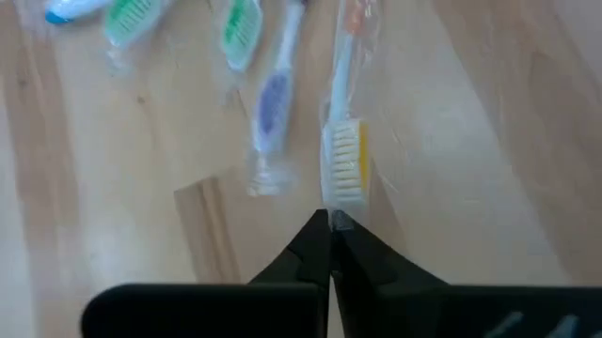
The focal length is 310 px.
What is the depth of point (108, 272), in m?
0.141
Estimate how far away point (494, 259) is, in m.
0.104
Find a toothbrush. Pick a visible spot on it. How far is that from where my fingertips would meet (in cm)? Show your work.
Where the fingertips would meet: pixel (331, 222), depth ≈ 10.9 cm
Toothbrush: pixel (243, 26), depth ≈ 13.0 cm
Forward = object depth - fingertip depth = 13.0 - 10.9 = 2.1 cm
Right of the fingertips ≈ -3.5 cm
Down from the fingertips ≈ -8.0 cm
Total distance = √(forward² + right² + down²) = √(2.1² + (-3.5)² + (-8.0)²) = 9.0 cm
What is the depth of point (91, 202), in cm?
14.8
